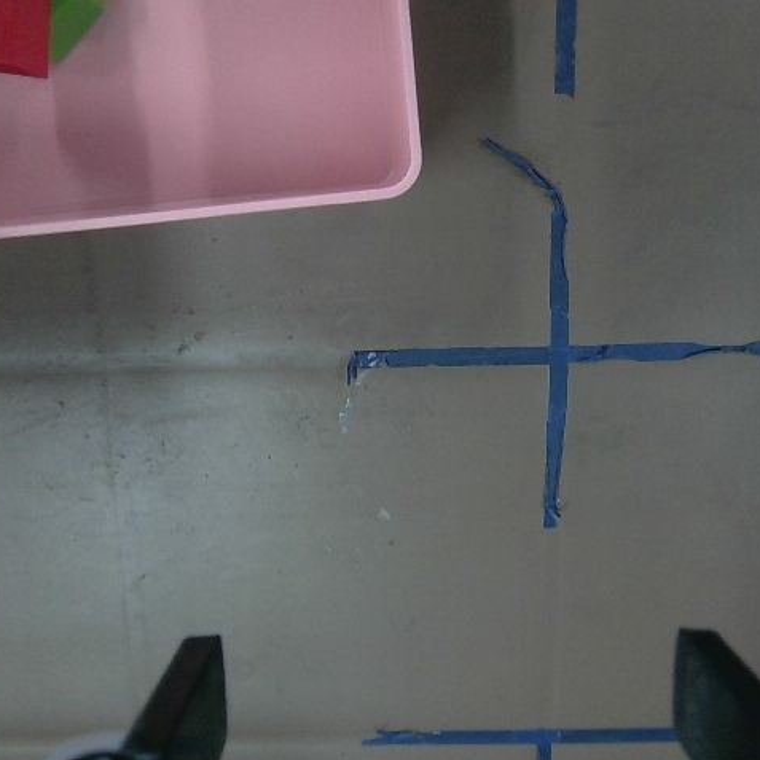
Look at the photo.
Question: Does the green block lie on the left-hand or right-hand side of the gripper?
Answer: My answer: left.

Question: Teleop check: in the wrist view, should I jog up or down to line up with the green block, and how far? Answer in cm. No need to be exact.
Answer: Approximately 21 centimetres up.

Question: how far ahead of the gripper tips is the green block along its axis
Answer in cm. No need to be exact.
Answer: 22 centimetres more.

